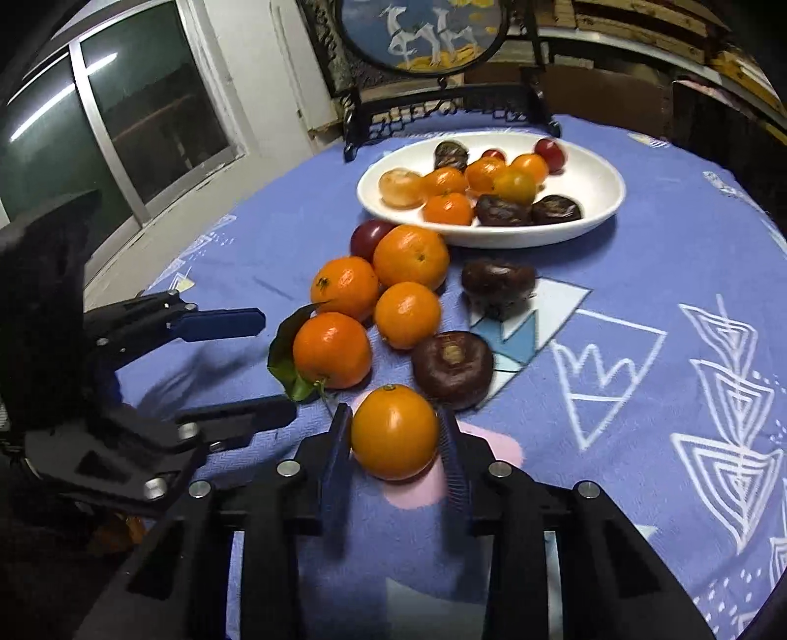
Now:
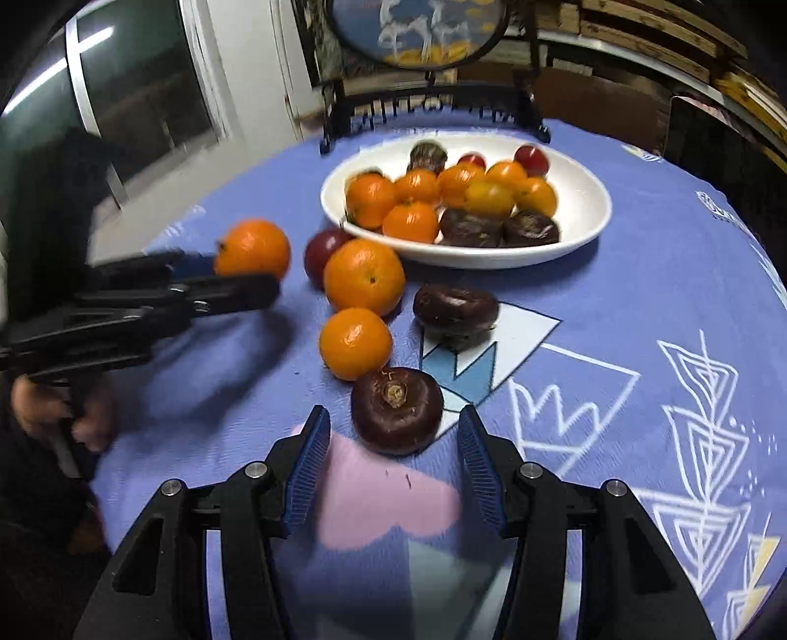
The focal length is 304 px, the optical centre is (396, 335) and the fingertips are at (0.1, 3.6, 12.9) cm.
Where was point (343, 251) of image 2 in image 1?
[390, 236]
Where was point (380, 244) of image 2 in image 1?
[425, 228]
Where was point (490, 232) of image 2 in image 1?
[520, 217]
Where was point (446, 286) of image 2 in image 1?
[490, 259]
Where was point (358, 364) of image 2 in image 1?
[413, 333]
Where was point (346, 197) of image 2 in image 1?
[381, 192]
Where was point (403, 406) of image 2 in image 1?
[462, 362]
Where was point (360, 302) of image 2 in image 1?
[411, 277]
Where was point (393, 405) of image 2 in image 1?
[452, 362]
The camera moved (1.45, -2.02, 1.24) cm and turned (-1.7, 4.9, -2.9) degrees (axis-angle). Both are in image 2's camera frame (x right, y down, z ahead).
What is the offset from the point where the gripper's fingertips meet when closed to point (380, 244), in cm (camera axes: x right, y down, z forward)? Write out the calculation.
Match in image 1: (425, 228)
Lens distortion: too large to triangulate
Depth by eye ≈ 16.6 cm
Right of the camera = (x - centre x) · depth / focal length = (380 - 396) · 16.6 / 304 = -0.9 cm
Down from the camera = (y - centre y) · depth / focal length = (244 - 335) · 16.6 / 304 = -5.0 cm
Offset = (right, down, depth) - fingertips = (-0.9, -5.0, 16.6) - (0.1, 3.6, 12.9) = (-1.0, -8.6, 3.7) cm
Is that point where the fingertips would close? no
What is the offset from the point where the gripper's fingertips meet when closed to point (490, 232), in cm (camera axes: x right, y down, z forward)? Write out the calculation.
Match in image 1: (520, 217)
Lens distortion: too large to triangulate
Depth by eye ≈ 18.0 cm
Right of the camera ≈ 6.1 cm
Down from the camera ≈ -6.6 cm
Offset = (right, down, depth) - fingertips = (6.1, -6.6, 18.0) - (0.1, 3.6, 12.9) = (6.0, -10.2, 5.1) cm
Is that point where the fingertips would close? no
